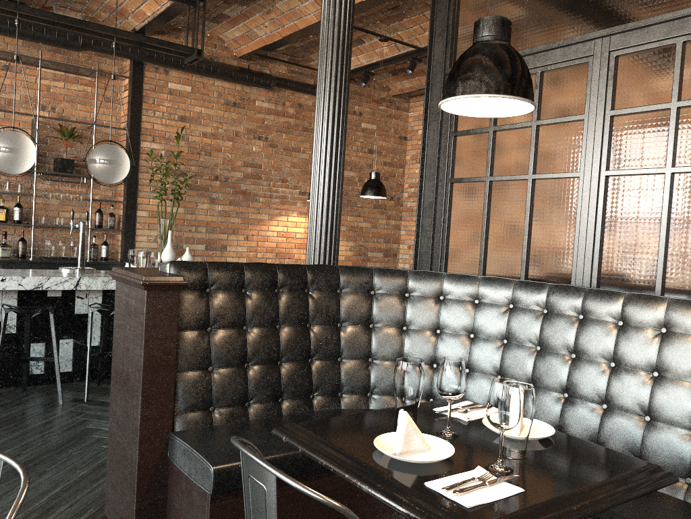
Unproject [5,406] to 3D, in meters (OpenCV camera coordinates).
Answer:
(-2.42, 1.04, 4.25)

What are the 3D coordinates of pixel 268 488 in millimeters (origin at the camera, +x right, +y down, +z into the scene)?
(-170, 509, 1331)

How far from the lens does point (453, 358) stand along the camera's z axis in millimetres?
1923

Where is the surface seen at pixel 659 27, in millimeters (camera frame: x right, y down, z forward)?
(1480, -1092, 2820)

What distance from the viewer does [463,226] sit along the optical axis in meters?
3.81

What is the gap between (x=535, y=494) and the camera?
148 centimetres

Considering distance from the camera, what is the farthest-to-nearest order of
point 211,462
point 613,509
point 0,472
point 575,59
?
point 575,59, point 211,462, point 613,509, point 0,472

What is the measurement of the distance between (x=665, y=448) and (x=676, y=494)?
0.52ft

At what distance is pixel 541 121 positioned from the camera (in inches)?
132

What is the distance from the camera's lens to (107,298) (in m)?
5.07

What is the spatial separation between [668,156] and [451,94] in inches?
61.8

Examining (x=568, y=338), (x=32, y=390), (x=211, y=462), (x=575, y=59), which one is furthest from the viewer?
(x=32, y=390)

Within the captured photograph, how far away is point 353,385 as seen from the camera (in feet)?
9.95

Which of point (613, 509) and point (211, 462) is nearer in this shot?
point (613, 509)

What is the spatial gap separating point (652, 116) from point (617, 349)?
1.18 meters

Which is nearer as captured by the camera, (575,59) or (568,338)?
(568,338)

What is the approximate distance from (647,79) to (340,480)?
2.36 m

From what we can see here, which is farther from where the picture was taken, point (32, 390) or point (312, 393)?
point (32, 390)

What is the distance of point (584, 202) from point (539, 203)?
297mm

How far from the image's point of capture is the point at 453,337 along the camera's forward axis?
3.03 metres

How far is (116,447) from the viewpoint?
2.67 metres

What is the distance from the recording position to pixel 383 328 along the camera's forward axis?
10.2 ft

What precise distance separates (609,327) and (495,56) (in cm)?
136
